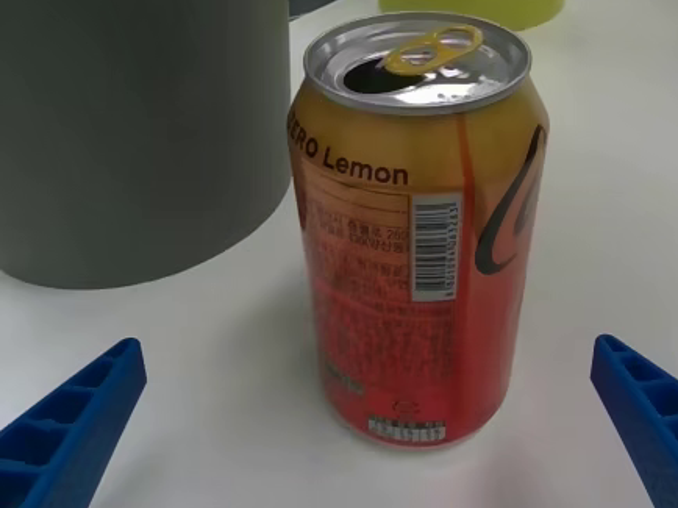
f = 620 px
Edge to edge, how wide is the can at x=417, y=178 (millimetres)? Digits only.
60

